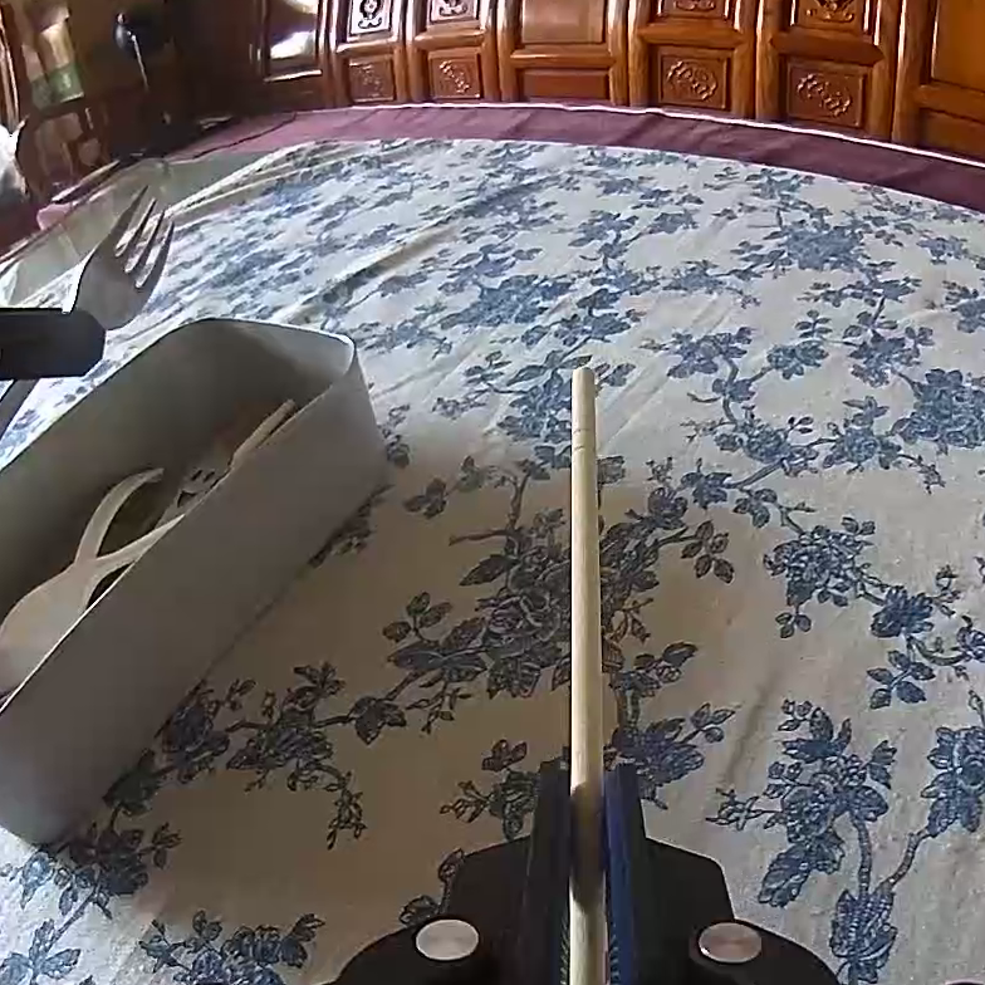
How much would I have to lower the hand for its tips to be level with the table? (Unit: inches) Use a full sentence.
To bring its tips level with the table, the hand must descend 2.6 inches.
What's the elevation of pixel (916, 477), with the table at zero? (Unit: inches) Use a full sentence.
Relative to the table, the height of pixel (916, 477) is 0.0 inches.
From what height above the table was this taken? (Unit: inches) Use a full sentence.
The camera is 7.3 inches above the table.
